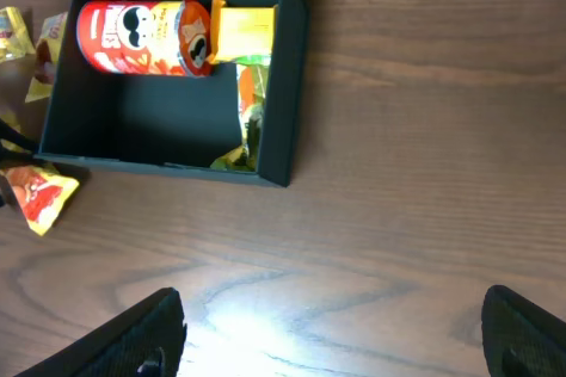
Depth check: which is nearer the camera, the can or the container @ 133,123? -> The can
wondering how long the can is
Use inches. Roughly is fine. -> 4 inches
i wonder if the can is wider than 1.6 inches -> Yes
